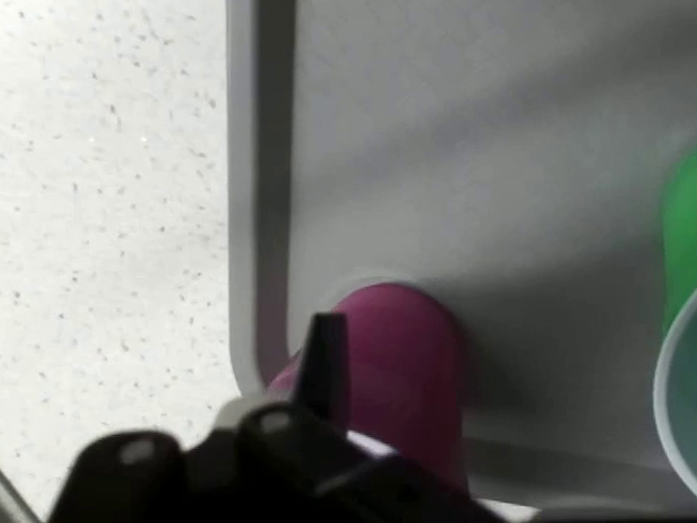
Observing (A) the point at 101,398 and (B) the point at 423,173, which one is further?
(A) the point at 101,398

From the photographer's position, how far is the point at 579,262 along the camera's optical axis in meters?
0.29

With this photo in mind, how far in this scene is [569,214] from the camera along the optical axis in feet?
0.92

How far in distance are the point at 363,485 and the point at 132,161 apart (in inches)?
9.77

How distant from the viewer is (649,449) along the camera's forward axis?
314 mm

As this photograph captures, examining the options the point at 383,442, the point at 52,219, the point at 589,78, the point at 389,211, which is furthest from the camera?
the point at 52,219

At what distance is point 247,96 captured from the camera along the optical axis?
0.917ft

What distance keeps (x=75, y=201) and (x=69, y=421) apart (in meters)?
0.11

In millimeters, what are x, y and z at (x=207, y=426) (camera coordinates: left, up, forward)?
(64, -76, 366)

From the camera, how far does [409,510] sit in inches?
3.53

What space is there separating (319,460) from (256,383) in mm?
230

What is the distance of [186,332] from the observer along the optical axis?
1.135ft

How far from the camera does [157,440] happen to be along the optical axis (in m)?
0.11

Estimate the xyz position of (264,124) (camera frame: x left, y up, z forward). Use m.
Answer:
(0.030, 0.049, 0.284)

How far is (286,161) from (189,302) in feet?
0.27

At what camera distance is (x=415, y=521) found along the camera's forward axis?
3.46 inches

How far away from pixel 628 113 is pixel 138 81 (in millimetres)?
179

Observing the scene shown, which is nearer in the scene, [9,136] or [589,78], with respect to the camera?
[589,78]

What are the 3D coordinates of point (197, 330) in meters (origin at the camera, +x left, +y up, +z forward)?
(0.064, -0.030, 0.344)

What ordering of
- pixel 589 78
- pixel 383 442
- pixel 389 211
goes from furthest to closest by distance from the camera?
pixel 389 211
pixel 589 78
pixel 383 442

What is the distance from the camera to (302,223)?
30.5cm

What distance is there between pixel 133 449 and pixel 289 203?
19.7 cm
